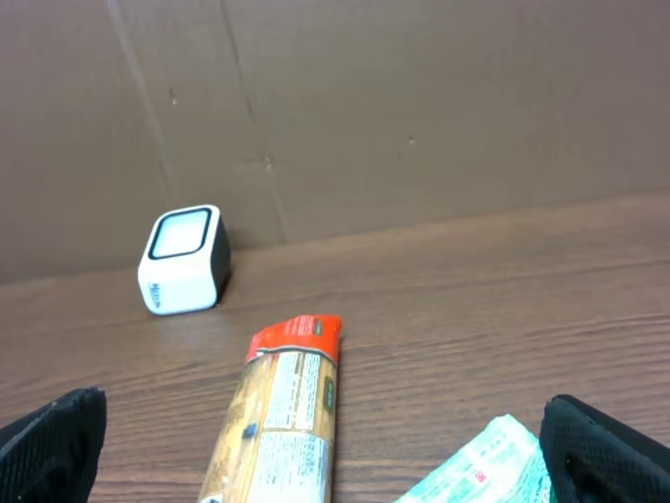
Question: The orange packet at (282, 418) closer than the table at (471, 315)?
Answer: yes

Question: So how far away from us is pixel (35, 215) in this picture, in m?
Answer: 0.688

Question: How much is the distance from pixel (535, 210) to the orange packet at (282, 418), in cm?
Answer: 44.3

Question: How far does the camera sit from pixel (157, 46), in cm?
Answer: 55.8

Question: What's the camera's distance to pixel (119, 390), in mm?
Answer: 420

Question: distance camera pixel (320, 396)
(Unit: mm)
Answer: 319

